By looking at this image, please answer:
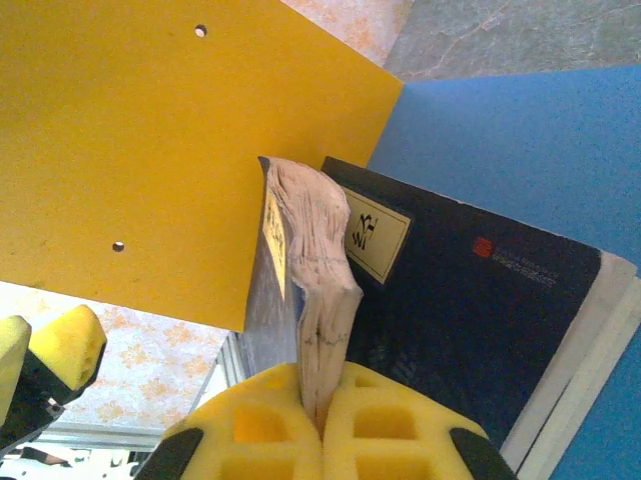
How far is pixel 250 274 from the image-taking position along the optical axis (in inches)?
10.08

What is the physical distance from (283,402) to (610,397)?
100 millimetres

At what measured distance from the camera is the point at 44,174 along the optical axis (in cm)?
19.9

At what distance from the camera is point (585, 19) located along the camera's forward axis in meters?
0.326

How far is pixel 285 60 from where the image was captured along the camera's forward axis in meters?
0.228

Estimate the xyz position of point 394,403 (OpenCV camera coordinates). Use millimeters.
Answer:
(13, 31, 71)

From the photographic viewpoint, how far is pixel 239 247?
9.90 inches

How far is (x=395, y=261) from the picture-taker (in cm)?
16.2

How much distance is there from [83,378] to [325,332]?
0.984 ft

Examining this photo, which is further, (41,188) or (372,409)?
(41,188)

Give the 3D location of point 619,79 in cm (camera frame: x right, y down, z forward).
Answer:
(10.7, -5.7, 14.0)

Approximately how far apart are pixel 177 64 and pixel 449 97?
0.149 m

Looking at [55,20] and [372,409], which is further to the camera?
[55,20]

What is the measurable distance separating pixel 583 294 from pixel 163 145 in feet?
0.675

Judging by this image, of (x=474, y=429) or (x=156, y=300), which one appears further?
(x=156, y=300)

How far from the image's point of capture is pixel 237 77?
0.724 feet

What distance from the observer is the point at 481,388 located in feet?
0.376
